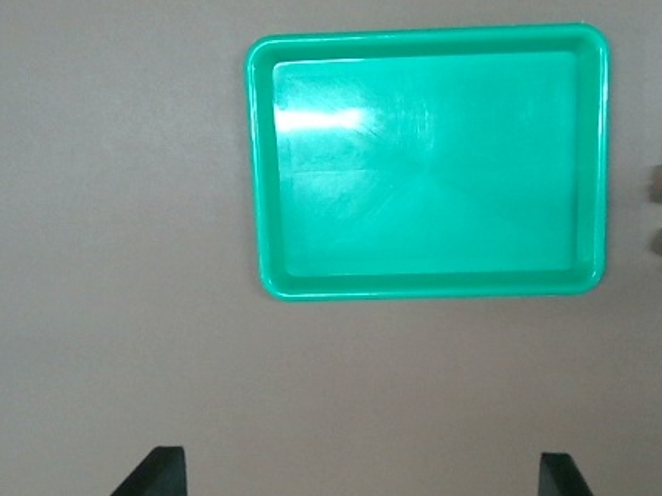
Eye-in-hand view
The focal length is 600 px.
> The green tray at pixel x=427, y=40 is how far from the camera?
Approx. 54.8cm
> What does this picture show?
An empty green rectangular tray rests on a plain greyish-brown surface, with two dark gripper tips poking in at the bottom edge.
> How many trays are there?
Just one
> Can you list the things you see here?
A green tray, a greyish-brown surface and dark gripper tips
